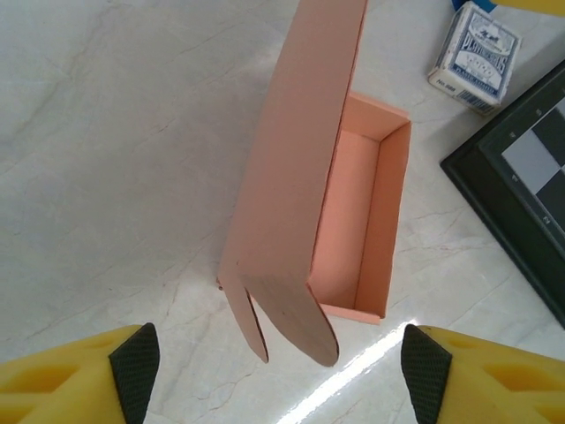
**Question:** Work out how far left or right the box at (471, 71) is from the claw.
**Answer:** 173mm to the right

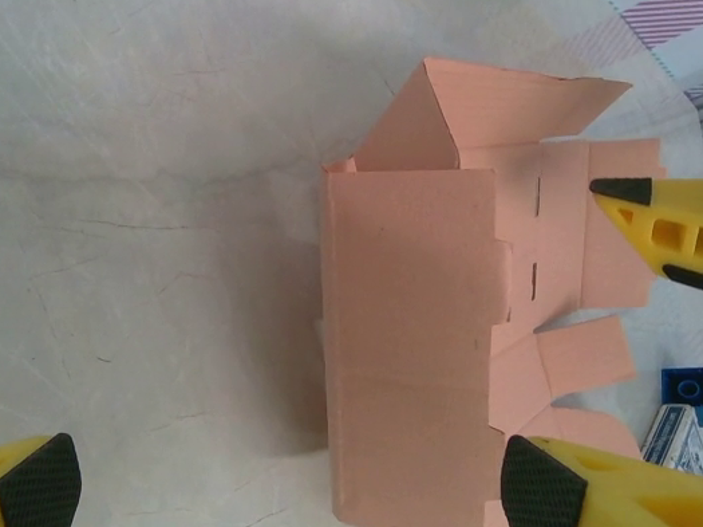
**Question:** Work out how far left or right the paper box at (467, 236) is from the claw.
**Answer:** 43mm to the right

